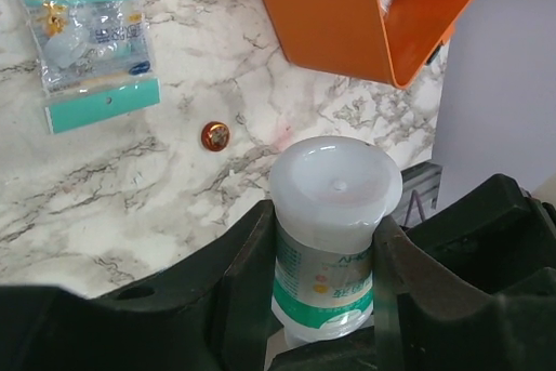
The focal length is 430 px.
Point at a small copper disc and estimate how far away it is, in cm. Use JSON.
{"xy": [215, 133], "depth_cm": 36.1}
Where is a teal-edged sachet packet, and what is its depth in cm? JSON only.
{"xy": [88, 40], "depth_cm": 25.4}
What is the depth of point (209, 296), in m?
0.072
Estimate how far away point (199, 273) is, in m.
0.085
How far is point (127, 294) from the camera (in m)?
0.070
